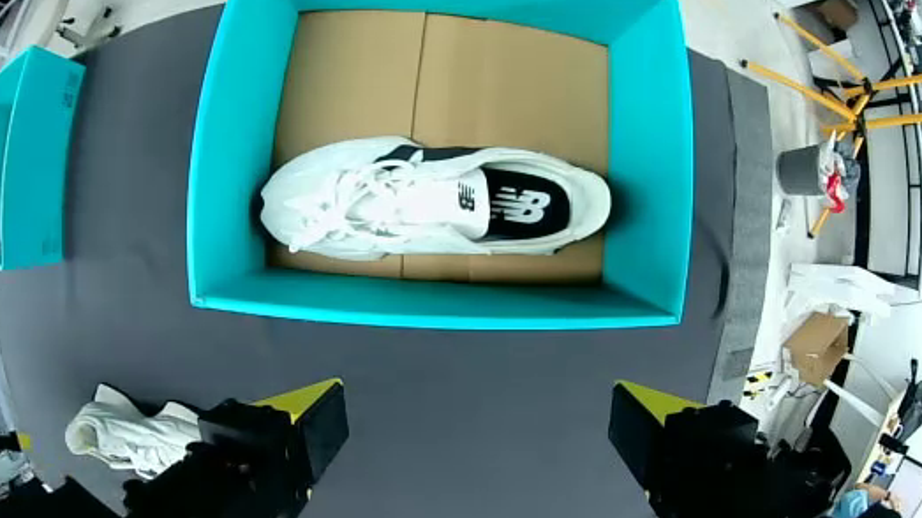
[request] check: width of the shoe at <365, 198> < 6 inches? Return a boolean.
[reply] true
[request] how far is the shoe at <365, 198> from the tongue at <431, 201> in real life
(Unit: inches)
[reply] 2 inches
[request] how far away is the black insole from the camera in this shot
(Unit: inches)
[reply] 13 inches
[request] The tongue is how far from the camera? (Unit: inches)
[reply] 10 inches
